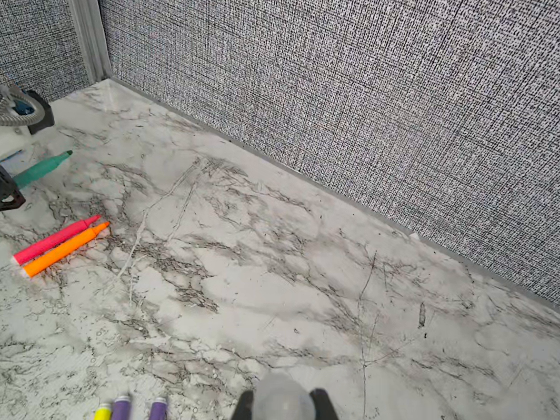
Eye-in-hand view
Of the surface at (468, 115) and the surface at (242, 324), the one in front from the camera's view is the surface at (242, 324).
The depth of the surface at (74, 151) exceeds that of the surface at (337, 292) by 10.8 centimetres.
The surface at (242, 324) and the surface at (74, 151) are 43.8 centimetres apart.
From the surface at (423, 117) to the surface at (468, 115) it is 6.5 centimetres.
